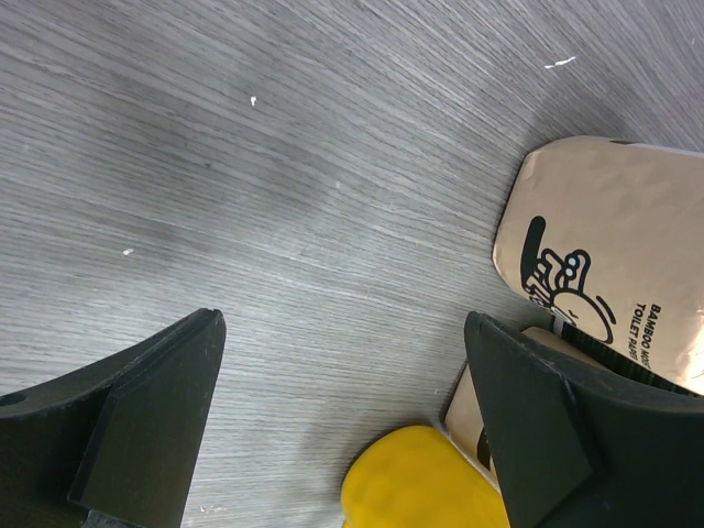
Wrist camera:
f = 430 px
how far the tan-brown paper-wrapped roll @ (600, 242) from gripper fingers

about 12 cm

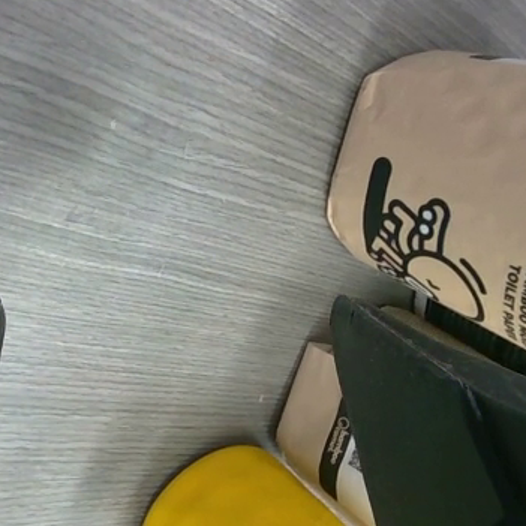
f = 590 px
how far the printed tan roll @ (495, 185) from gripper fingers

about 12 cm

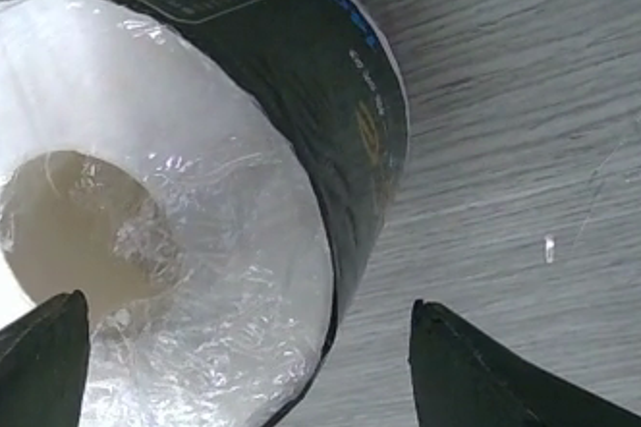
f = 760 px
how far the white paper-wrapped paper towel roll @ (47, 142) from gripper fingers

about 5 cm

